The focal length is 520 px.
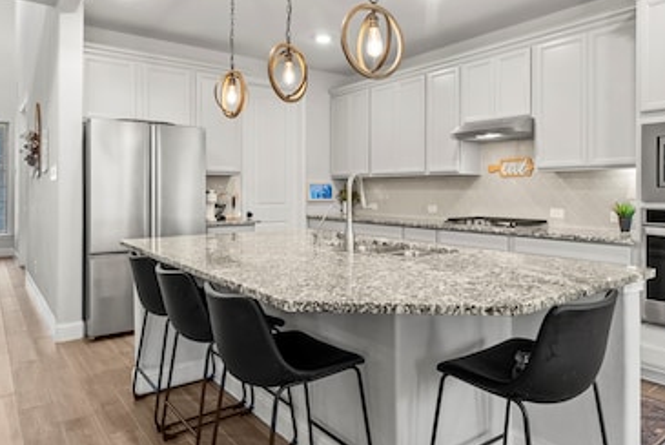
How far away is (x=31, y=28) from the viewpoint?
6.17 meters

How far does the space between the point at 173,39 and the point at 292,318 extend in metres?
3.97

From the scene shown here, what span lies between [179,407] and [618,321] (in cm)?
225

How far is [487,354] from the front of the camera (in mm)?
1820

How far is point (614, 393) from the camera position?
1846 mm

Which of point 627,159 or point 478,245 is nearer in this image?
point 627,159

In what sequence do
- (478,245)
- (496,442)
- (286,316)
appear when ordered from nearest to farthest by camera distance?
(496,442) < (286,316) < (478,245)

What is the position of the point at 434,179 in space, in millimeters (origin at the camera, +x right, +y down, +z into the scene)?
(1105, -460, 5490)

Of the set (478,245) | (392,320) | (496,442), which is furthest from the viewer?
(478,245)

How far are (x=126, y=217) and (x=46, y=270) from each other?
1220 mm

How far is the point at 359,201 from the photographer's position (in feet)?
21.0

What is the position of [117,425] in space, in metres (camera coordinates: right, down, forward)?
(-1.07, 1.02, 2.75)

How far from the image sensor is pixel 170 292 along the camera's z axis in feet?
7.39

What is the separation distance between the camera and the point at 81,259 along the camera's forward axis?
14.5 ft

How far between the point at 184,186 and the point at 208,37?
1627 millimetres

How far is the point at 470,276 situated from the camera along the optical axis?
5.87 feet

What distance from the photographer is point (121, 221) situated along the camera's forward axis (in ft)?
14.6

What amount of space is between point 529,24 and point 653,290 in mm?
2668

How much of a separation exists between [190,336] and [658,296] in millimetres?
2697

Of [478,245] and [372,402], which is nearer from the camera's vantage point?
[372,402]

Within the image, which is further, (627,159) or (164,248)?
(627,159)

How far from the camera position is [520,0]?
13.2 feet

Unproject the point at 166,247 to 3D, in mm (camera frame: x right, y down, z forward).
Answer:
(-885, 129, 2917)
